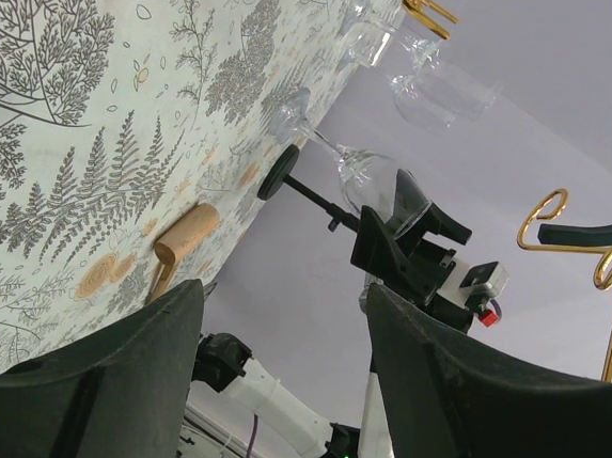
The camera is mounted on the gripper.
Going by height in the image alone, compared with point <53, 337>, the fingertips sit higher.
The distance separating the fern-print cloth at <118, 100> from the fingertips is 116 millimetres.
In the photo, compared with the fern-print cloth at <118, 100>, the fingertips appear lower.
